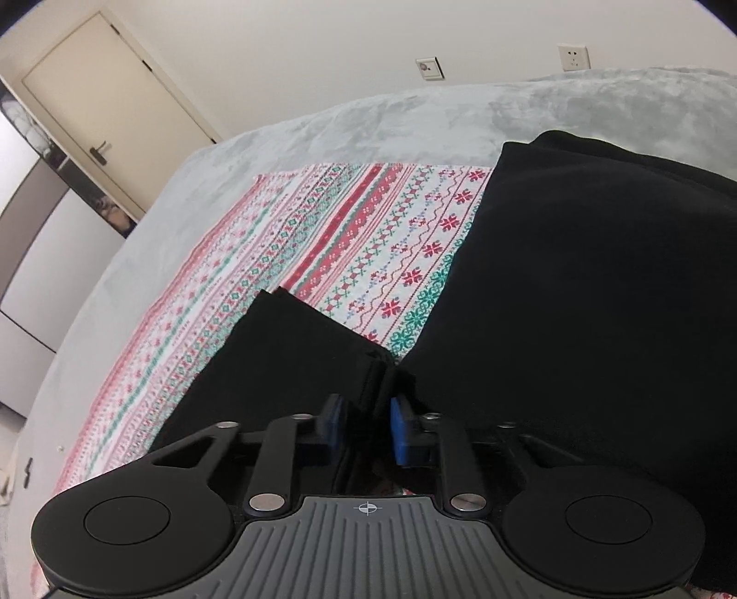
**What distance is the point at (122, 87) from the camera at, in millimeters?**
1459

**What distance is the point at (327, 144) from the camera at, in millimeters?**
464

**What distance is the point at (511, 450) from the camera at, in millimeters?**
73

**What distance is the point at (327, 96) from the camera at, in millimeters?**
1277

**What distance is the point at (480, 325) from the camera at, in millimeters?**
169

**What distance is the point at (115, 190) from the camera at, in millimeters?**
1568

